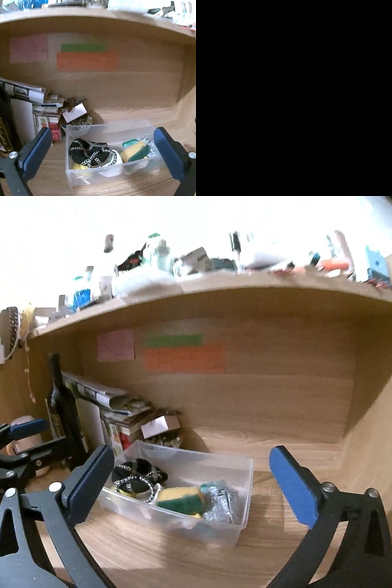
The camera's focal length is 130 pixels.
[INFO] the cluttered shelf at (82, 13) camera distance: 0.163 m
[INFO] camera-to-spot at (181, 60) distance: 0.450 m
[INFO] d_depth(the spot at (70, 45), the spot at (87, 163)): 0.143 m
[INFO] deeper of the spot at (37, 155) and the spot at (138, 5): the spot at (138, 5)
